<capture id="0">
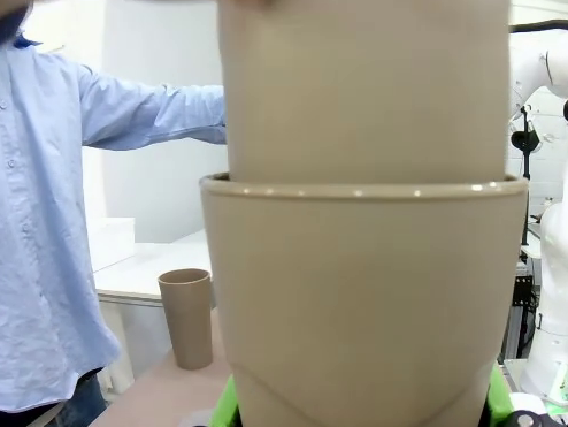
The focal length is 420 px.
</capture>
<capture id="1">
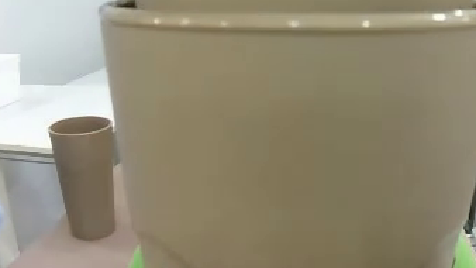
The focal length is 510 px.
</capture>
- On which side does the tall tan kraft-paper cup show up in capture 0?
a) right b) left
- b) left
